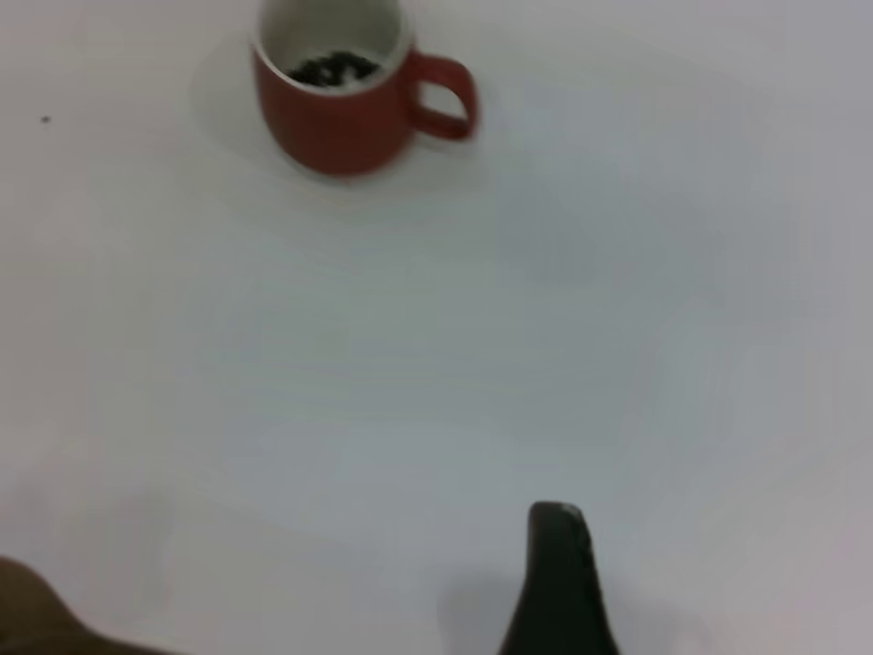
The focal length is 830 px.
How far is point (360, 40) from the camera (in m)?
0.503
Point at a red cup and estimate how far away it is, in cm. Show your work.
Pixel: (334, 103)
Opposite edges: (257, 88), (475, 88)
Span in the image = 475 - 257 = 218 px
Actual span ≈ 11.8 cm
Distance from the camera = focal length · actual span / span in the image = 830 · 11.8 / 218 = 44.9 cm
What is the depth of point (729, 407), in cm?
47.1
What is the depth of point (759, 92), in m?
0.526
